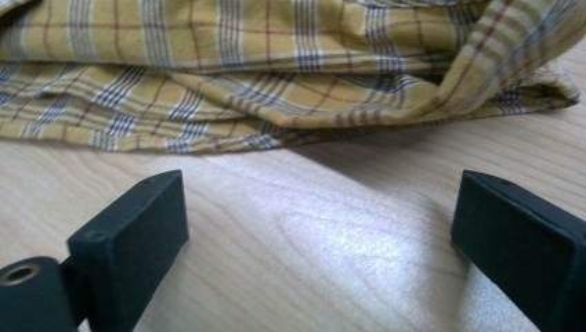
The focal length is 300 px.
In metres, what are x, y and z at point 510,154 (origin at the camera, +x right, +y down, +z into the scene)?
(0.083, -0.004, 0.114)

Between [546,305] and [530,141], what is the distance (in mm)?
79

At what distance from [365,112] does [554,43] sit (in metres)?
0.051

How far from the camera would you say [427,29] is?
0.113m

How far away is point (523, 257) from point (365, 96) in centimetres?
7.9

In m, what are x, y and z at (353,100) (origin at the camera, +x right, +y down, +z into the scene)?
(0.025, -0.027, 0.122)

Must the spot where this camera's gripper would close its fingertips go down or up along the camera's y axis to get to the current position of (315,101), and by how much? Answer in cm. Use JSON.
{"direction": "up", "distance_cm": 3.3}

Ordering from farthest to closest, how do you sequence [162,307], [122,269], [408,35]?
1. [408,35]
2. [162,307]
3. [122,269]

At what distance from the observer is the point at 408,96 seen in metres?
0.114

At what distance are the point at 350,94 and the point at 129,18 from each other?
3.76 inches

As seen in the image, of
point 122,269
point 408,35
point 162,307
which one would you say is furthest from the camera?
point 408,35

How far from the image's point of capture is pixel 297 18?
12.2 centimetres

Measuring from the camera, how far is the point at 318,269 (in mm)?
96

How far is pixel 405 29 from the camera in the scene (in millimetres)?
114

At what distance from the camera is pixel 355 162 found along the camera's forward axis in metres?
0.114

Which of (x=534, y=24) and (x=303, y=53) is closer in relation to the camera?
(x=534, y=24)

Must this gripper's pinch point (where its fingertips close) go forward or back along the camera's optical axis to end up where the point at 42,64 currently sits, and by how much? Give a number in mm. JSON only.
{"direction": "forward", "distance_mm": 26}

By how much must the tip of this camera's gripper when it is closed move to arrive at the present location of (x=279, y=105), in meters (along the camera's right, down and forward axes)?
(-0.014, -0.031, 0.008)

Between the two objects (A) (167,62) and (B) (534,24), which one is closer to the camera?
(B) (534,24)

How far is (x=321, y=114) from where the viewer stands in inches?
4.32

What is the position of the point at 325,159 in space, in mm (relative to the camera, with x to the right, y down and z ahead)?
(13, -2, 115)

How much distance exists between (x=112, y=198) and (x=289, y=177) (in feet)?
0.216

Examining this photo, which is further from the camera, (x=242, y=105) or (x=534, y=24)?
(x=242, y=105)

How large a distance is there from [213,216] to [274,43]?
0.238 feet

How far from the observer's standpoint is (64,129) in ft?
0.408

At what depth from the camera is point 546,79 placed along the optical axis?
11.0 centimetres

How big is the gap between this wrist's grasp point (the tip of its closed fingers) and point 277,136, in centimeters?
2.5
